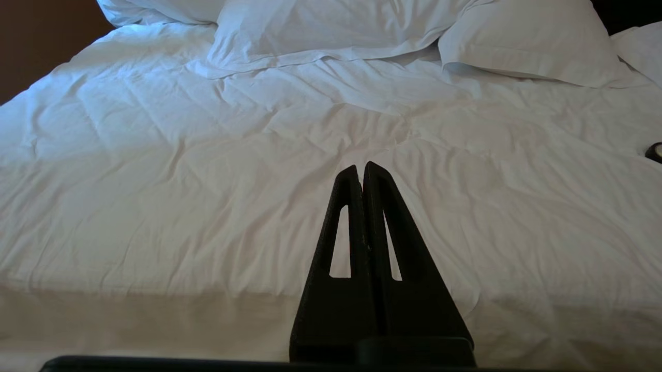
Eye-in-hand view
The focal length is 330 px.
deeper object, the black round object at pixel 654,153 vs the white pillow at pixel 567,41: the white pillow
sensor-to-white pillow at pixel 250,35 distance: 87.3 centimeters
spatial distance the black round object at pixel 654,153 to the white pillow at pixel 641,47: 40.4 centimeters
